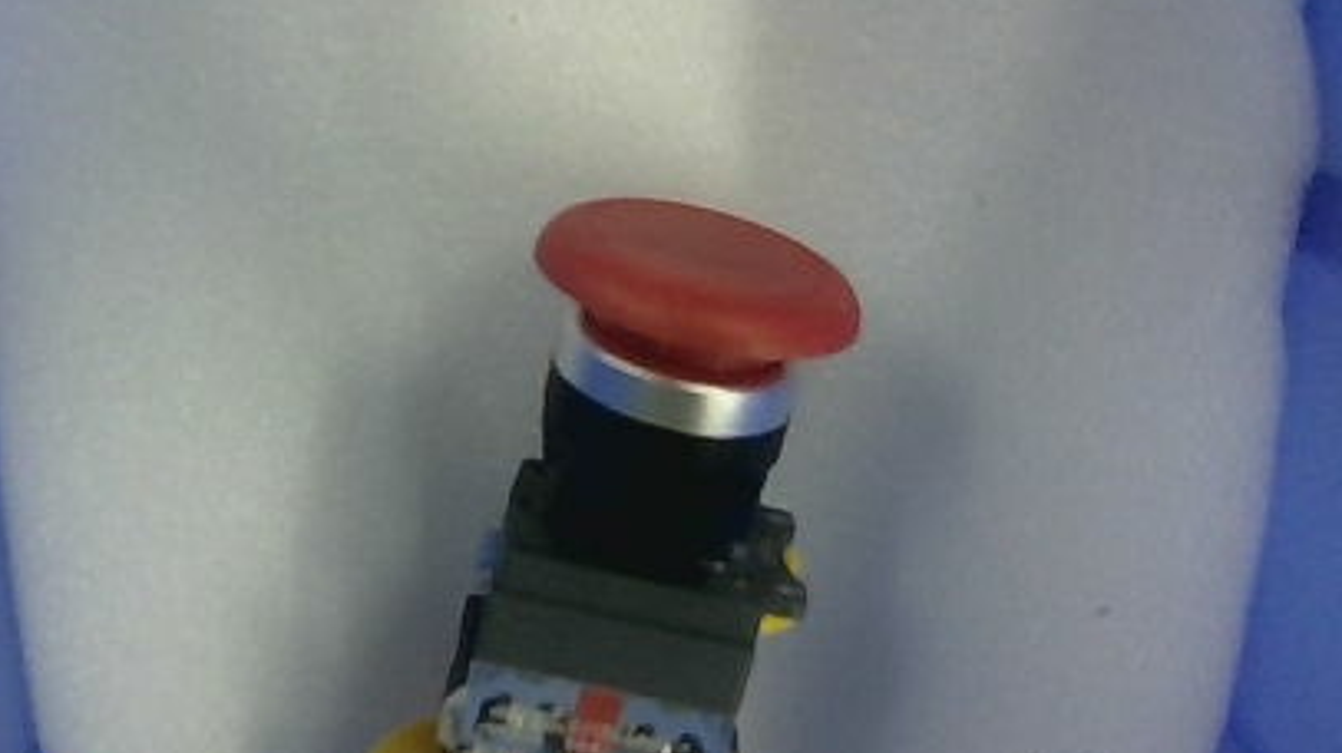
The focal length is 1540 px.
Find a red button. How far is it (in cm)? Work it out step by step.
Location: (695, 292)
Opposite edges: (538, 254), (855, 333)
Size in pixels = sqrt((855 - 538)^2 + (333 - 254)^2) = 327 px
Actual size: about 3.8 cm
Depth = focal length * actual size / size in pixels = 1540 * 3.8 / 327 = 17.9 cm
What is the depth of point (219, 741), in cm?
22.3
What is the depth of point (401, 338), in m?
0.206
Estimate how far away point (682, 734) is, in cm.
17.8
